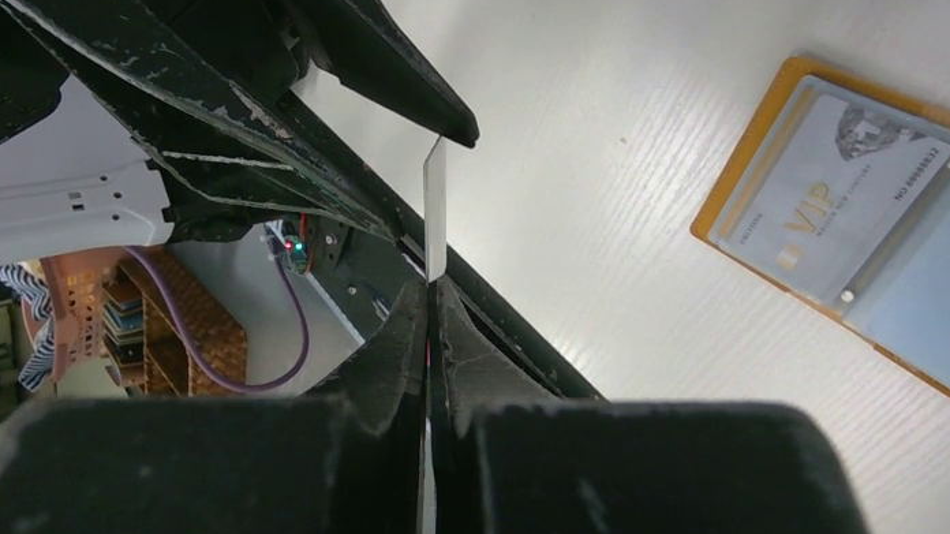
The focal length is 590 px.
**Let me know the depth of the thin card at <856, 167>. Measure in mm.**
About 265 mm from the camera.

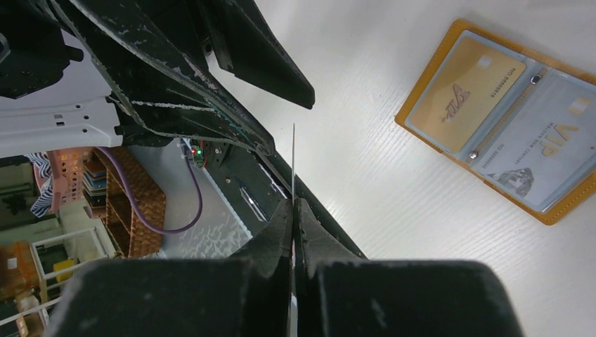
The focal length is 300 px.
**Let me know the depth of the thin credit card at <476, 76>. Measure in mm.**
About 252 mm from the camera.

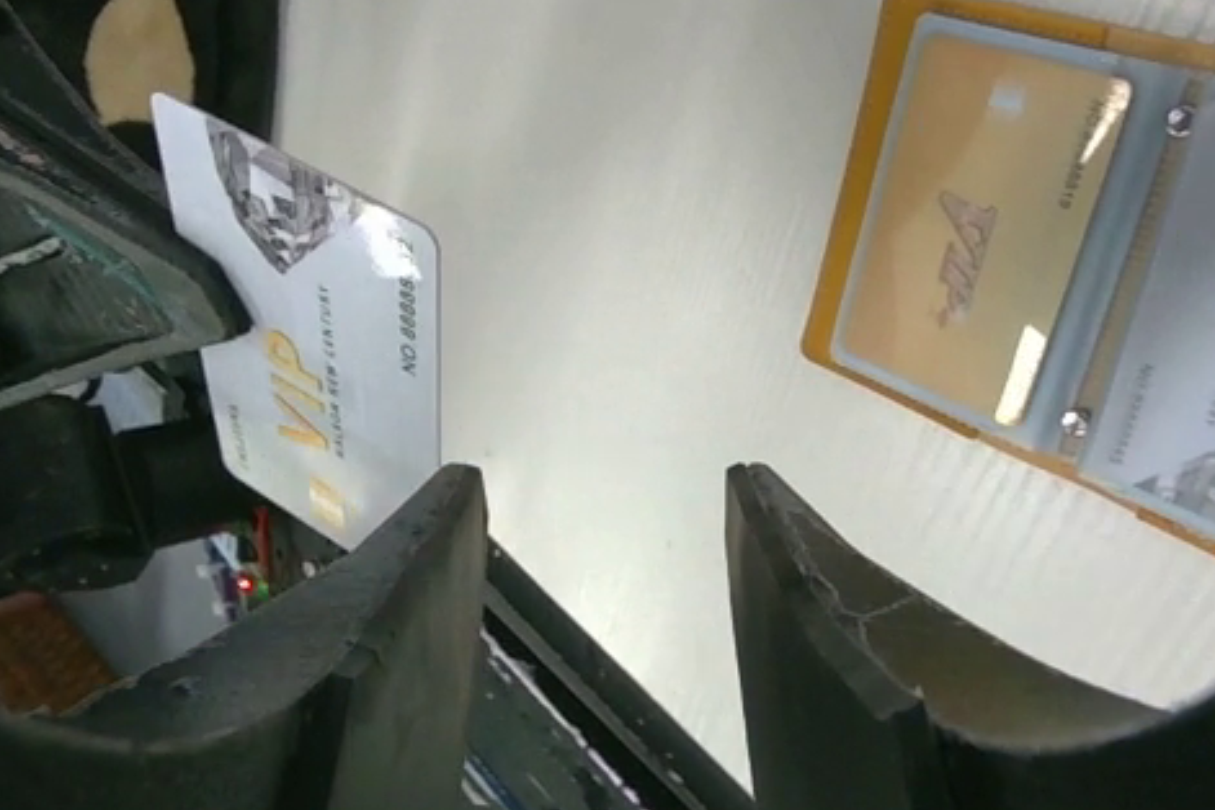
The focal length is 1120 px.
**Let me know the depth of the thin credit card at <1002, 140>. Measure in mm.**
About 265 mm from the camera.

